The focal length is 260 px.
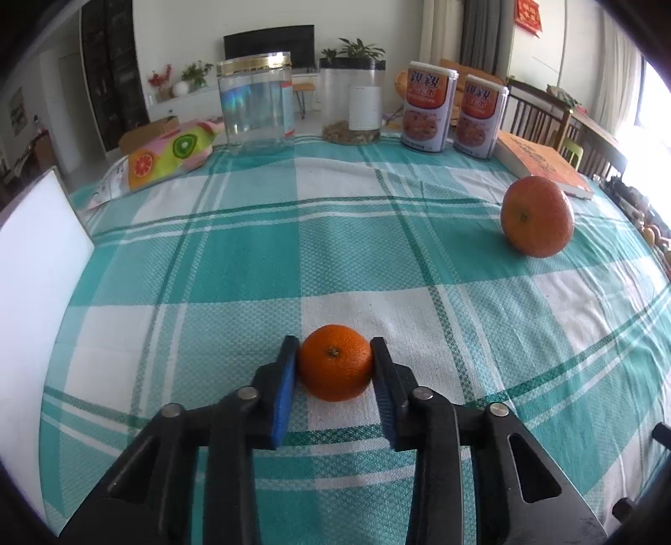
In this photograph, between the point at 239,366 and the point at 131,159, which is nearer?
the point at 239,366

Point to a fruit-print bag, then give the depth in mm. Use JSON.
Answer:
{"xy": [167, 155], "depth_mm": 238}

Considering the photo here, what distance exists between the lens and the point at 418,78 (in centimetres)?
22.7

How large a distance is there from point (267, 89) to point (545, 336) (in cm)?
35.1

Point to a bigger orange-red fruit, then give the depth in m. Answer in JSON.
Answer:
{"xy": [537, 216], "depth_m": 0.142}

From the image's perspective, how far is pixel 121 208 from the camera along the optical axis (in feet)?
0.728

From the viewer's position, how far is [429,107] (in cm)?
24.7

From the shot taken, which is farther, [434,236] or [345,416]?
[434,236]

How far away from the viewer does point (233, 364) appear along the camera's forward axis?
0.397 feet

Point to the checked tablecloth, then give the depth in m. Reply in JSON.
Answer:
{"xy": [251, 260], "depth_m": 0.168}

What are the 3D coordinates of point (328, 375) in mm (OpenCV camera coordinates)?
(-1, 39, 98)

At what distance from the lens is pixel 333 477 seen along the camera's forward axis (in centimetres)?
8.7

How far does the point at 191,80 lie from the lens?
5.680ft

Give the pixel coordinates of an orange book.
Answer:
[545, 165]

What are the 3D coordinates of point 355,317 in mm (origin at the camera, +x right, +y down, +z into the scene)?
(13, 22, 140)

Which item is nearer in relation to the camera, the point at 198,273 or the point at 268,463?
the point at 268,463

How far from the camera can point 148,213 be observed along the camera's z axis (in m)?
0.211

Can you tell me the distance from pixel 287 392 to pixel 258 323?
58 millimetres

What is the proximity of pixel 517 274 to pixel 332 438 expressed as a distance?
0.559ft

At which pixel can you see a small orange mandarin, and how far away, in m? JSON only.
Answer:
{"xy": [336, 364], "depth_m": 0.098}

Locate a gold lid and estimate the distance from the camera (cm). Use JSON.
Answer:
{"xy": [254, 64], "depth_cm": 20.1}

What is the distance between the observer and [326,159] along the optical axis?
26.3 centimetres

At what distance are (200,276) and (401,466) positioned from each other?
0.531 ft
